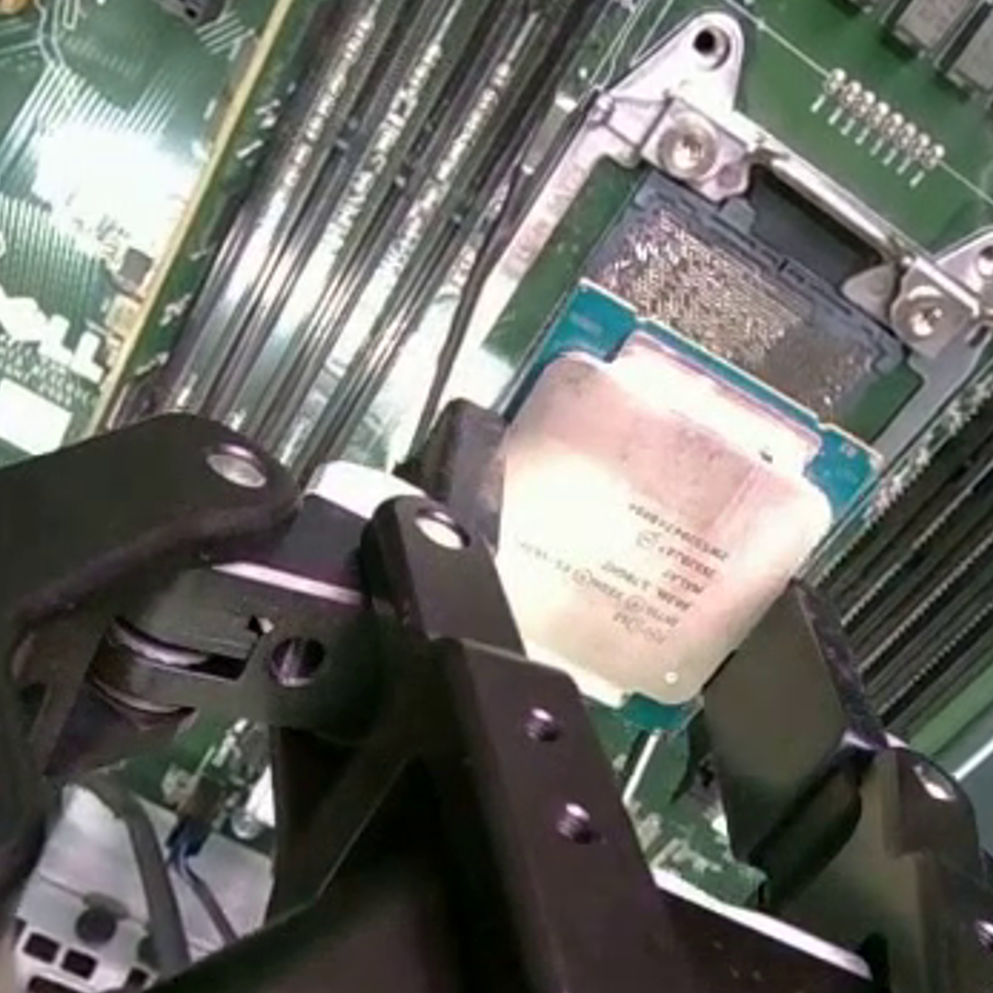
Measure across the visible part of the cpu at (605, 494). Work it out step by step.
Physical span ≈ 4.3 cm
Opposite edges: (507, 436), (775, 596)
Apparent span = √((775 − 507)² + (596 − 436)²) = 312 px
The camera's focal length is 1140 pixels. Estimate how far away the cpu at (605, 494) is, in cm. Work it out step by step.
Depth = focal length × physical span / apparent span = 1140 × 4.3 / 312 = 15.7 cm
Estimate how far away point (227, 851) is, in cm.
28.3
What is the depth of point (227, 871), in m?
0.287
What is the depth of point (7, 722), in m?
0.071
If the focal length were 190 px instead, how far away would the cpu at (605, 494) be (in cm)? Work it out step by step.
Depth = focal length × physical span / apparent span = 190 × 4.3 / 312 = 2.6 cm
